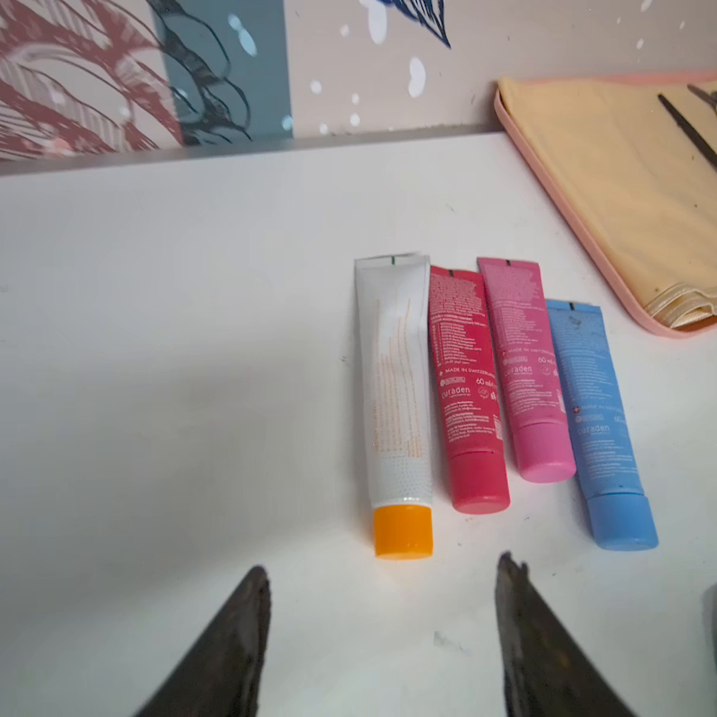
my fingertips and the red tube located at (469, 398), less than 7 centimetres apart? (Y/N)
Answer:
N
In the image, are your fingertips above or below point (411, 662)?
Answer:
above
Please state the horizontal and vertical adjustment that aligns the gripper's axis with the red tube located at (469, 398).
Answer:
right by 4.9 centimetres; down by 3.1 centimetres
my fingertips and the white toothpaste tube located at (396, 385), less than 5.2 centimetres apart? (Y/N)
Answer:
N
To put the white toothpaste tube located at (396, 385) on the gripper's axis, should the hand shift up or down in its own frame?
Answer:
down
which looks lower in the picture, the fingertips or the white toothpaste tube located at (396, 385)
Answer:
the fingertips
